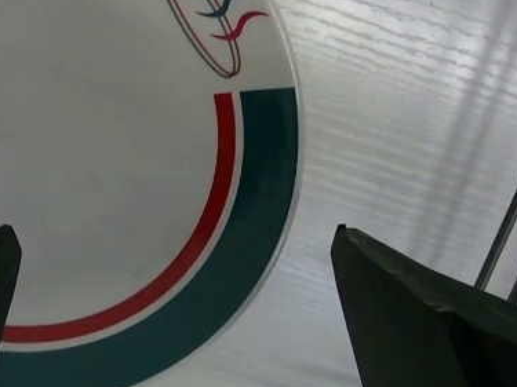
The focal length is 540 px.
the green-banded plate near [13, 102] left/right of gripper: Left
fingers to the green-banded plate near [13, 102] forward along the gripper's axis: 0.05 metres
